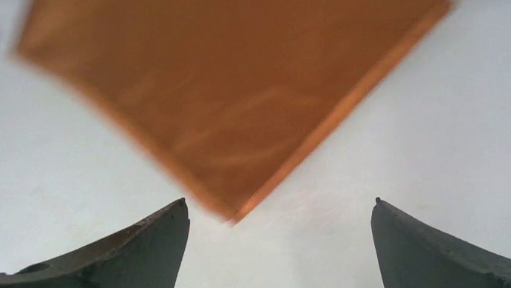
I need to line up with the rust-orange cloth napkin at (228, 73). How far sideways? Left: 1.6in.
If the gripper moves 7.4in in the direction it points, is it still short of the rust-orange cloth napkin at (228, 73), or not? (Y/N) N.
